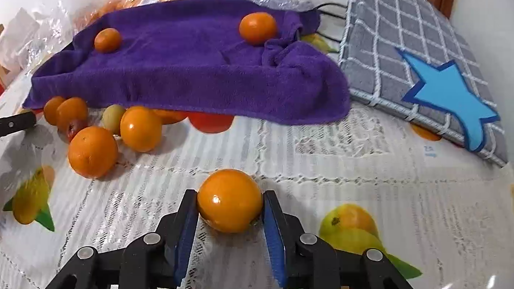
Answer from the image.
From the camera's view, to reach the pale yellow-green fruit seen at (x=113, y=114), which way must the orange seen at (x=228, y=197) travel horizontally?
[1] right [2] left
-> 2
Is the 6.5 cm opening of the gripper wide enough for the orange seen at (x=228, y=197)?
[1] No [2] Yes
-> 2
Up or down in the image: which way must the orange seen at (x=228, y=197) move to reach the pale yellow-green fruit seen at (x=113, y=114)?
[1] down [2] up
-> 2
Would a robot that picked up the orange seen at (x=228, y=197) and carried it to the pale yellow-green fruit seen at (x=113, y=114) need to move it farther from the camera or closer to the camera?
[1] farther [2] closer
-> 1
